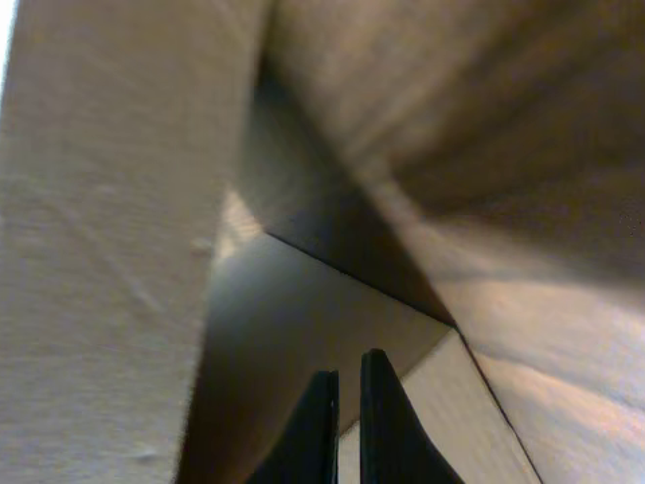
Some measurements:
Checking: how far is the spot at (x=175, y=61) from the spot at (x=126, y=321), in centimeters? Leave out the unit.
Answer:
5.0
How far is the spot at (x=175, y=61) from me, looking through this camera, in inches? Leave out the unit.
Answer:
3.2
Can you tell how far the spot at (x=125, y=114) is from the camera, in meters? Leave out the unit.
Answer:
0.079
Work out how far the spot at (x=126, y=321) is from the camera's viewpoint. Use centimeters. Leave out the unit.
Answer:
8.4
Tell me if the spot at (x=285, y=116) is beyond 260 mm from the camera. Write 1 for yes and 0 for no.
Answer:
0
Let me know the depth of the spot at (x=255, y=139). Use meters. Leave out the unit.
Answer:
0.167
